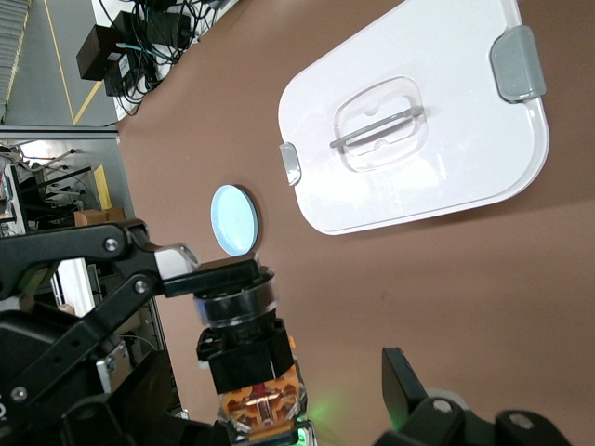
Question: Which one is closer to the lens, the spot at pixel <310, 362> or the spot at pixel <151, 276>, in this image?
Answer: the spot at pixel <151, 276>

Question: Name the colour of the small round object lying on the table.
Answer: Pale blue

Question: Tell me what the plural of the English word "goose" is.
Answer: The plural of "goose" is "geese".

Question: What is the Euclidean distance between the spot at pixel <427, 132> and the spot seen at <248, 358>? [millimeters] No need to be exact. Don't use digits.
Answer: three hundred fifty millimetres

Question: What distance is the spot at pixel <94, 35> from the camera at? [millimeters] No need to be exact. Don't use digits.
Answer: one thousand ninety-eight millimetres

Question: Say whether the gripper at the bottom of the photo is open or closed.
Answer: The gripper looks open, with a wide gap between the dark parts on either side.

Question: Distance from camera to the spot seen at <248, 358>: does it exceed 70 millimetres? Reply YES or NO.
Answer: YES

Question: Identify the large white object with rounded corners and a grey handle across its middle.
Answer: It looks like a plastic storage container lid.

